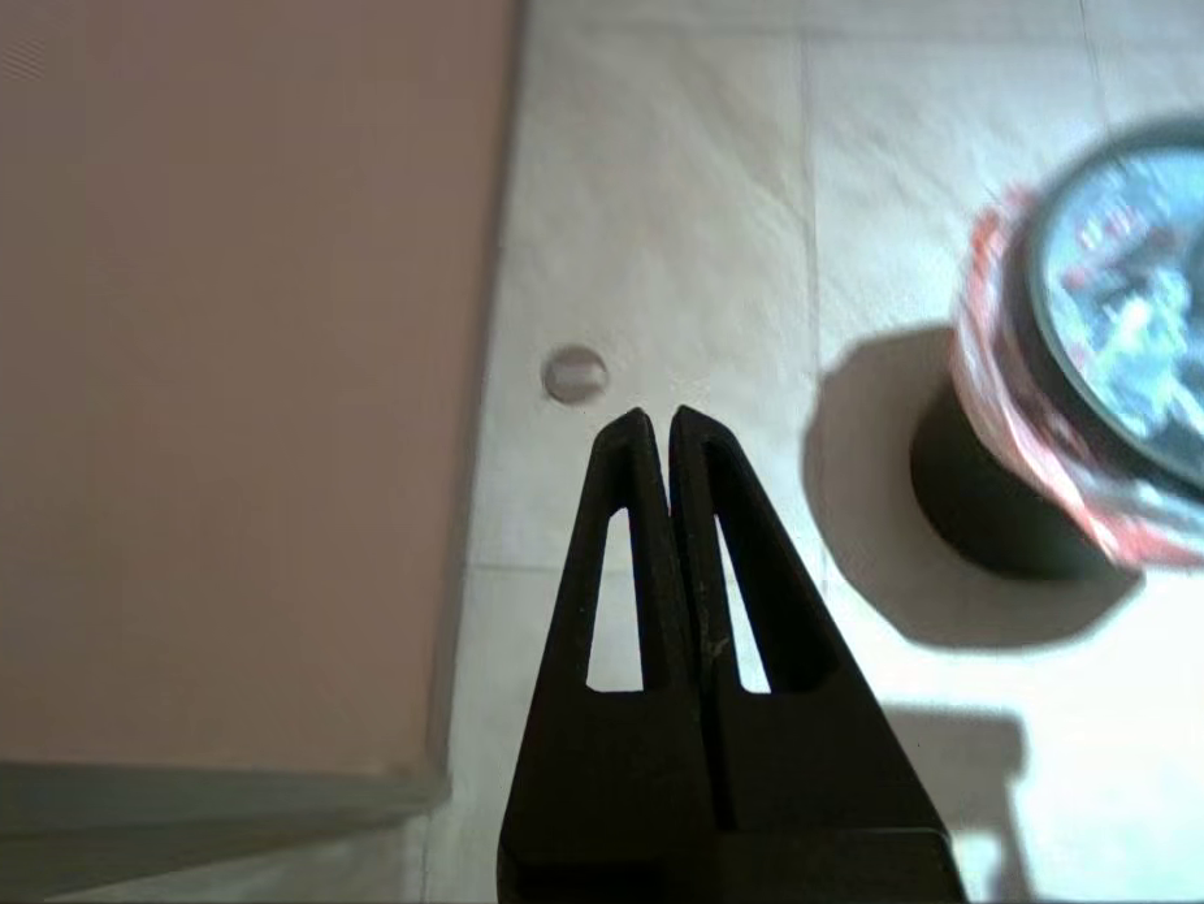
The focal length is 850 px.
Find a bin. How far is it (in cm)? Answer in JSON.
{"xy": [990, 511], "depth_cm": 61.8}
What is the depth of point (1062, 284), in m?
0.484
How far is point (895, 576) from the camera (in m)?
0.696
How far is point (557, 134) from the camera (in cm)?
87.4
